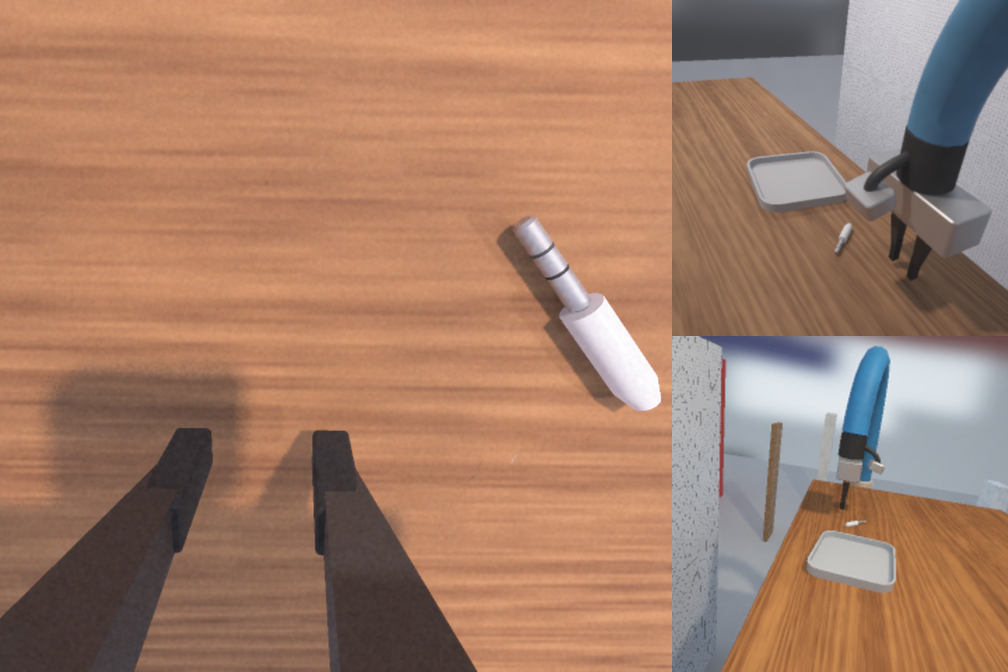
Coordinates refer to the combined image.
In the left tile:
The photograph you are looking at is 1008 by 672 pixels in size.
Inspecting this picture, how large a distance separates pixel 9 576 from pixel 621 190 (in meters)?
0.225

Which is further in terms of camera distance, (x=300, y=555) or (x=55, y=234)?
(x=300, y=555)

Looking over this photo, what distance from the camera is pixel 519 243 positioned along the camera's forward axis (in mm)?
131

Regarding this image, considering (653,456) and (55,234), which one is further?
(653,456)

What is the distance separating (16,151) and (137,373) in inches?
2.64

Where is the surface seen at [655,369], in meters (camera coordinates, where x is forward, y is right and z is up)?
(0.145, 0.096, -0.010)

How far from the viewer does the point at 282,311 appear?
0.428 ft

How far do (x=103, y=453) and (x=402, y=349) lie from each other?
0.098m

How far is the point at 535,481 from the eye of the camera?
6.00 inches

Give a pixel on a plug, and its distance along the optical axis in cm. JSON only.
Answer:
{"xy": [592, 322], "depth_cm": 12.6}

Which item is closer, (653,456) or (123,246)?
(123,246)

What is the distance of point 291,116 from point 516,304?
81mm

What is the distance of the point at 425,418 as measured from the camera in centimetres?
14.3

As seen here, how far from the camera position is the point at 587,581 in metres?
0.165

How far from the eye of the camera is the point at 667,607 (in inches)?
6.72

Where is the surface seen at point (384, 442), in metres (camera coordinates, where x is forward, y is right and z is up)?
(0.144, 0.015, -0.033)

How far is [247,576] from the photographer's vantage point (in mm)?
154

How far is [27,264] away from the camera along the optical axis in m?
0.121
